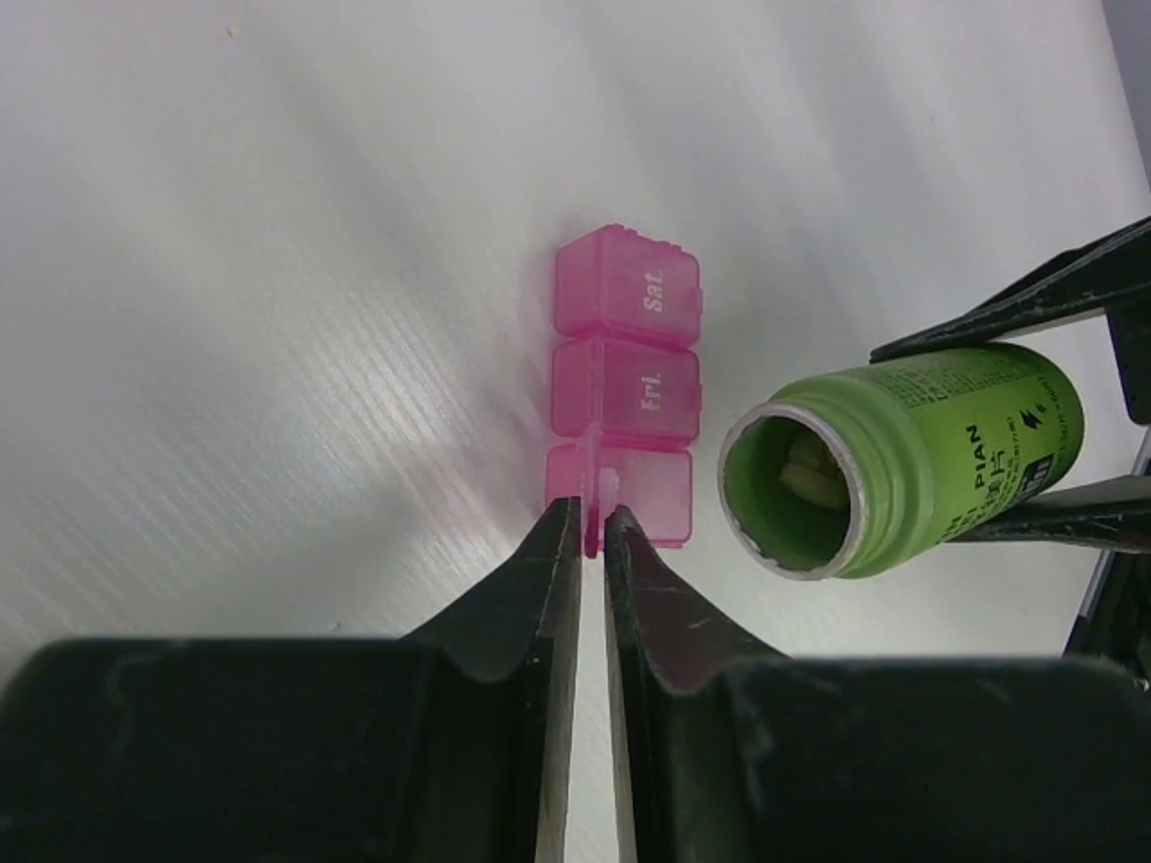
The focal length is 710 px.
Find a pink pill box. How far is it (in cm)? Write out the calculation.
Position in the image: (630, 297)
Opposite edges: (552, 388), (699, 395)
Size in pixels = √((699 - 552)² + (395 - 388)²) = 147 px
Real size ≈ 4.2 cm
Depth = focal length × real size / size in pixels = 710 × 4.2 / 147 = 20.3 cm
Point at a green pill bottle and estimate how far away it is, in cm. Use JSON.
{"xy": [865, 466], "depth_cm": 14.5}
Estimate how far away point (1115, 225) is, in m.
0.495
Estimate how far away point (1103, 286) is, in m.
0.179
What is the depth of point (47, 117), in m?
0.132
